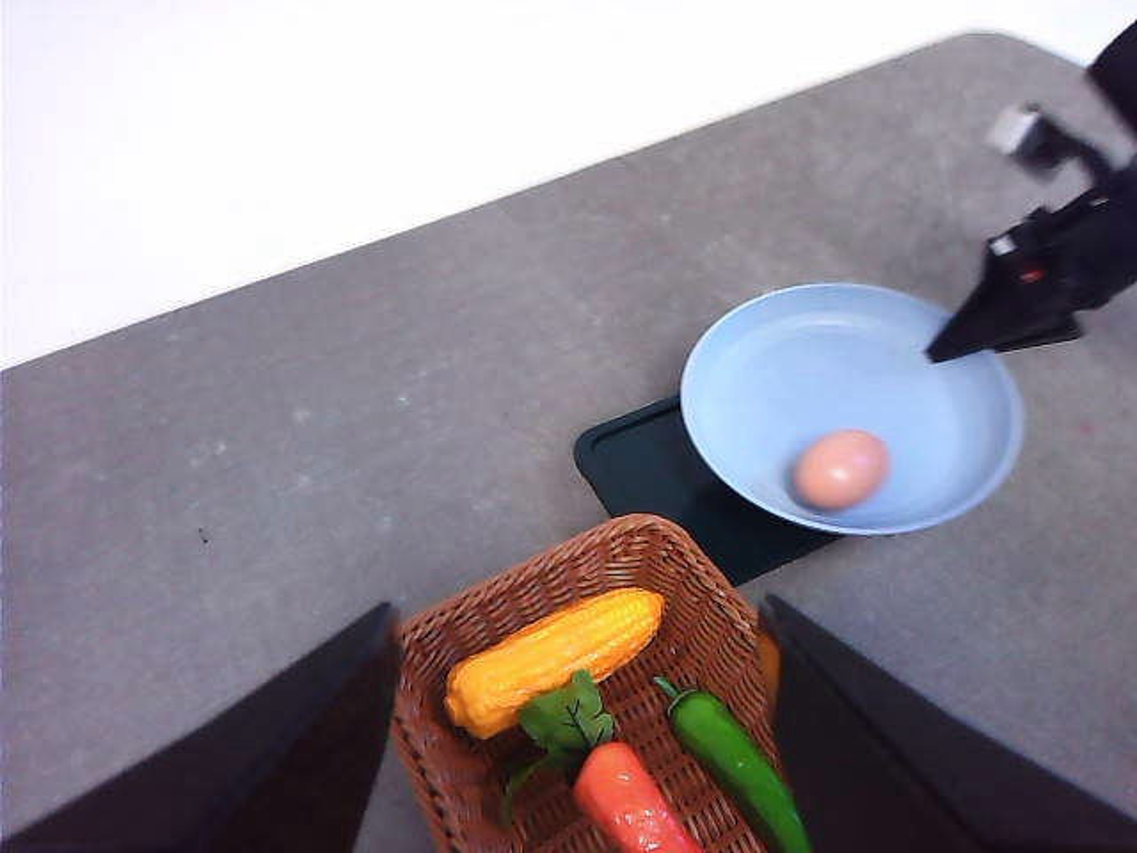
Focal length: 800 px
Operator: Tell me the x, y and z of the pinkish egg as seen from the camera, in m, with x forward, y left, z up.
Robot: [0.515, -0.160, -0.026]
Operator: Find the green pepper in the camera frame (x forward, y left, z up) and report its coordinates in m.
Robot: [0.428, -0.060, -0.158]
Operator: Tell me the x, y and z of the yellow corn cob as seen from the camera, in m, with x forward, y left, z up.
Robot: [0.456, -0.004, -0.117]
